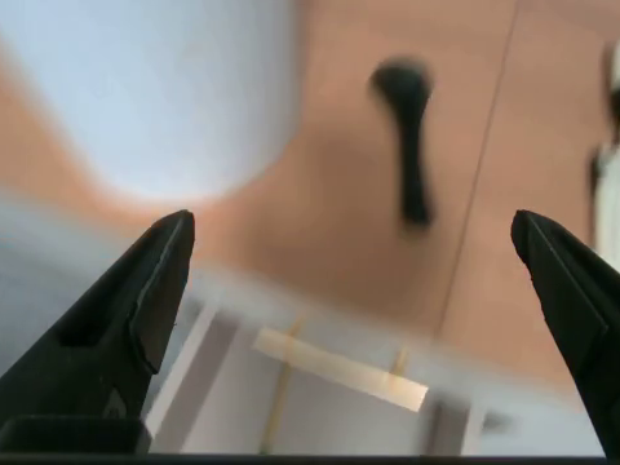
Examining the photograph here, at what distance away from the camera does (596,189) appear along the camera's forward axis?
0.274 metres

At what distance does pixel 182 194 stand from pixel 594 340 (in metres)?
0.229

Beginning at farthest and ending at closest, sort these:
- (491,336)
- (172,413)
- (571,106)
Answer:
(172,413) → (571,106) → (491,336)

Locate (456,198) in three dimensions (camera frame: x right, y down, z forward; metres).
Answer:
(0.097, -0.023, 0.275)

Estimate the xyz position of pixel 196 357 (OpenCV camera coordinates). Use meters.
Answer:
(-0.132, 0.146, 0.499)

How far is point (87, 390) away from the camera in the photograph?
0.232 feet

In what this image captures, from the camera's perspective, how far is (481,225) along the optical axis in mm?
266

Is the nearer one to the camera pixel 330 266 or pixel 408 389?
pixel 330 266

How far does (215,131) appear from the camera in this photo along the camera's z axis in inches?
8.94

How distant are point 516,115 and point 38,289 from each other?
116.3 centimetres

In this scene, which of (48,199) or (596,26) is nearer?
(48,199)

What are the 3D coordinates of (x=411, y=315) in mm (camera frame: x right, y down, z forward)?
(58, 47, 238)

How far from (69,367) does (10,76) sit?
350mm

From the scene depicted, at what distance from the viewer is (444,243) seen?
260mm

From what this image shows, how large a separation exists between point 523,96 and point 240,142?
226mm

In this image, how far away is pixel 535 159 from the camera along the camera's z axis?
11.46 inches

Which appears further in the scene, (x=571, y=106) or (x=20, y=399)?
(x=571, y=106)

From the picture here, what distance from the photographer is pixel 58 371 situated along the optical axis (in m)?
0.070

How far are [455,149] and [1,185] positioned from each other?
30.5cm

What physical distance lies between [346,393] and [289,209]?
41.1 cm

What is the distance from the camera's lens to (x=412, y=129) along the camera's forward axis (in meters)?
0.302

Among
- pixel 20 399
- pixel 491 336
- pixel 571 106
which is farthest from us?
pixel 571 106

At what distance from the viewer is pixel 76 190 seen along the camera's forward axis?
0.275 metres
